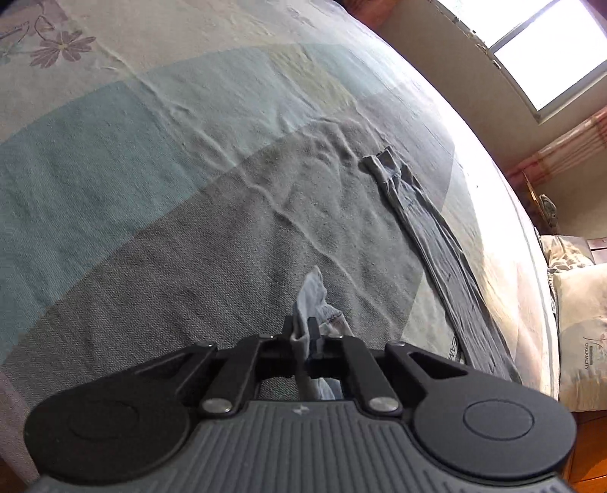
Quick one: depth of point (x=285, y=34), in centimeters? 44.2 centimeters
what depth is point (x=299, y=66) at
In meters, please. 0.400 meters
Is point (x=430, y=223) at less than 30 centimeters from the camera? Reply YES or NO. NO
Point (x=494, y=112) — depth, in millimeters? 1636 millimeters
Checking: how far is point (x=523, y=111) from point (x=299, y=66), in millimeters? 2245 millimeters
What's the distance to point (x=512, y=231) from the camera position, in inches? 29.2 inches
